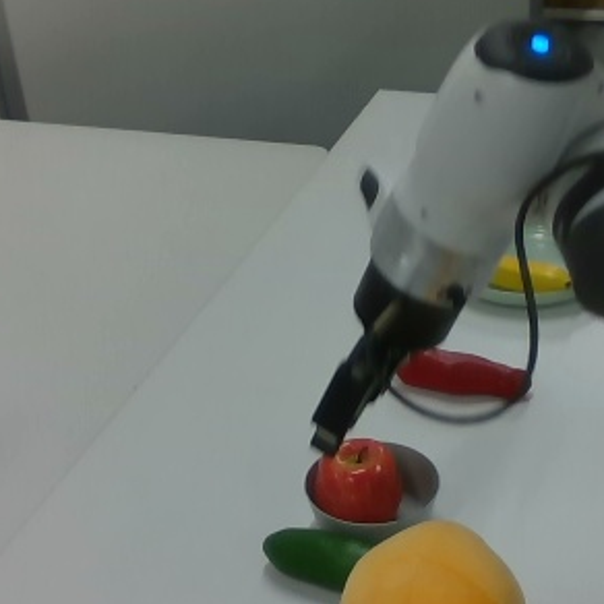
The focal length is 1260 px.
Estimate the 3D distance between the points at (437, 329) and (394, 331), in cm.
3.0
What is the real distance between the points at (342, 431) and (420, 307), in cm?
10.8
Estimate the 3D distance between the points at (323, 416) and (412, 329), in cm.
9.3
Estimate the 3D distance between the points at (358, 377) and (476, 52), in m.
0.24
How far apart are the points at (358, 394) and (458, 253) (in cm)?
12.7
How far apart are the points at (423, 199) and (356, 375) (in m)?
0.14
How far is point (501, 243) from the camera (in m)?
0.82
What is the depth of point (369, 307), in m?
0.88
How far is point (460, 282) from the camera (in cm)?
83.1
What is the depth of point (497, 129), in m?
0.75
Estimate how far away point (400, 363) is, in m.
0.92
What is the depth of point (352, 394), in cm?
88.5
